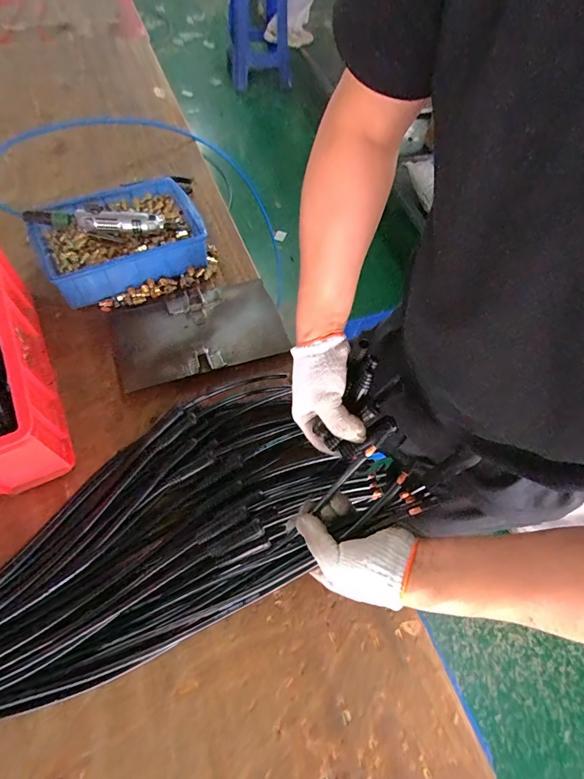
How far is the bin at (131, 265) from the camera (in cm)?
75.3
